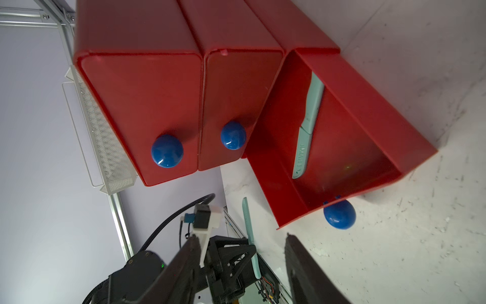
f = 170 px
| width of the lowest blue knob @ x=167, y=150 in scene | 1.2 inches |
